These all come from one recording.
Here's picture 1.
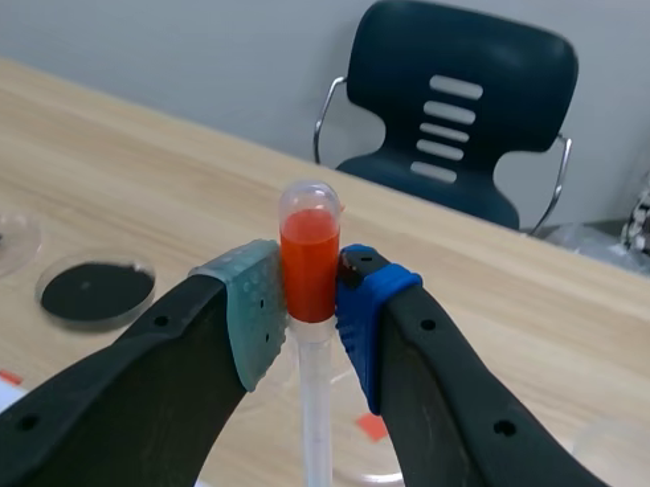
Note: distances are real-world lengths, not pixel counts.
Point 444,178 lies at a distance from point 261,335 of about 1148 millimetres.
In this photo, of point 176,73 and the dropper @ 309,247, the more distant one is point 176,73.
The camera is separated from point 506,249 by 531 millimetres.
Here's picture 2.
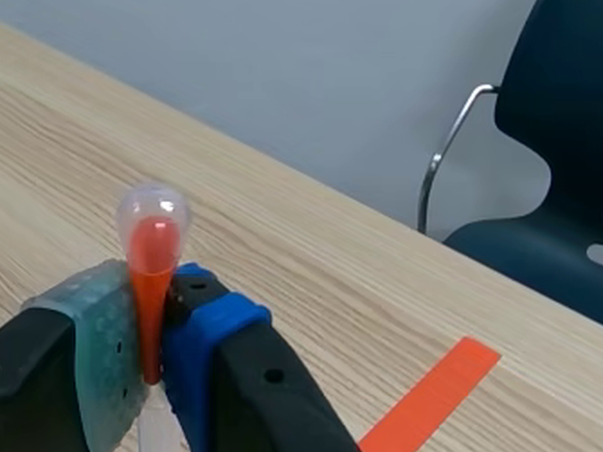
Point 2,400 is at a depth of 71 millimetres.
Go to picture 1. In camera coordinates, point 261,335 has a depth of 102 millimetres.
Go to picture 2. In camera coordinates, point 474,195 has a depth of 1035 millimetres.
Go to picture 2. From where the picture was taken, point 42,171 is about 425 millimetres away.
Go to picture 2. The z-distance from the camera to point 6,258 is 352 millimetres.
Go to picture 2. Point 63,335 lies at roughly 86 millimetres from the camera.
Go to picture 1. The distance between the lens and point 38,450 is 52 millimetres.
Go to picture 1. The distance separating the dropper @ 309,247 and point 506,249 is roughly 478 millimetres.
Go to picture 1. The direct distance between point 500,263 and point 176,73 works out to 856 millimetres.
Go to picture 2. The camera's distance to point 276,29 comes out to 932 millimetres.
